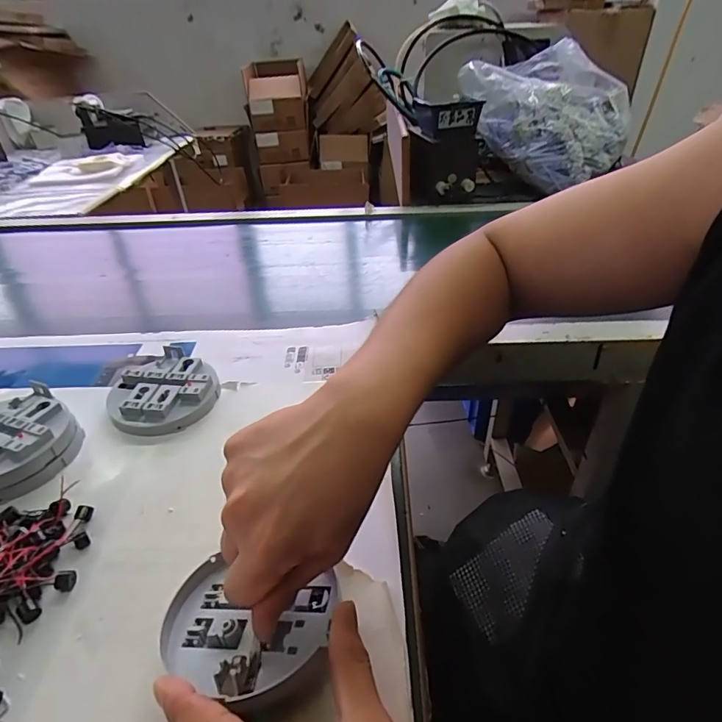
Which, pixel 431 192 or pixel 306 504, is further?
pixel 431 192

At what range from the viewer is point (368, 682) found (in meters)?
0.227

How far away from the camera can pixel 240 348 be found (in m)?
0.534

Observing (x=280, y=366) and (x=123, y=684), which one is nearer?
(x=123, y=684)

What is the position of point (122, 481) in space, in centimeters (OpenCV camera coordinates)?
(-20.1, 10.2, 39.2)

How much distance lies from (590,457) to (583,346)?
0.683 ft

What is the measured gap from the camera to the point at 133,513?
36.6 centimetres

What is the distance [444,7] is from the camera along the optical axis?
119.7 centimetres

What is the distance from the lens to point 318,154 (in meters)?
2.518

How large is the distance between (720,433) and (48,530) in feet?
1.412

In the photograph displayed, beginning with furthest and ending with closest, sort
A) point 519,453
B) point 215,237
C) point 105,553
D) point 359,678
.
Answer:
point 519,453 → point 215,237 → point 105,553 → point 359,678

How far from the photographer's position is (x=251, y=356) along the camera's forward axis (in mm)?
526

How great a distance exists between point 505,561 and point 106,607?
1.050ft

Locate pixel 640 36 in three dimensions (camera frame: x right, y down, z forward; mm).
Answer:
(1274, -1483, 2124)

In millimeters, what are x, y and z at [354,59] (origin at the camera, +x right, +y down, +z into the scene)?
(-34, -1628, 2514)

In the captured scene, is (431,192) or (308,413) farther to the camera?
(431,192)

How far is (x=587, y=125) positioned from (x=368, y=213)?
1.484ft

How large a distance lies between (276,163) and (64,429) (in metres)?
2.426

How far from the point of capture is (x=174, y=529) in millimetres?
353

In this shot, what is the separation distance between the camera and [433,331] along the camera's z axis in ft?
1.045

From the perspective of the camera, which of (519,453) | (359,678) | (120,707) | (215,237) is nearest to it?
(359,678)

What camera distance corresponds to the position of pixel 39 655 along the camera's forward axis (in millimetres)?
285

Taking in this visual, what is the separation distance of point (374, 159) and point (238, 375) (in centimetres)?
224.5
